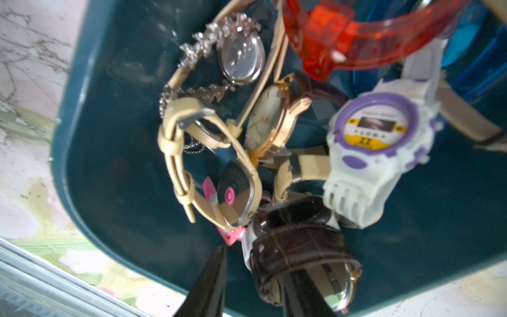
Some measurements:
(1) fingertips—the red translucent watch at 333,42 distance? Tell me briefly.
Solution: 3.8 in in a straight line.
(2) Which gripper-frame move puts the fingers right at the teal storage box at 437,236? Reply in plain English.
Solution: 3.7 in to the right, 0.5 in up and 0.0 in forward, relative to the hand.
(3) Need to align with the white watch at 384,127: what's my horizontal and vertical correction? Tell me briefly.
Solution: Approximately 1.9 in to the right and 2.7 in up.
(4) Please report the distance between the lens and the white watch at 384,127. Tell me briefly.
Solution: Depth: 2.5 in.
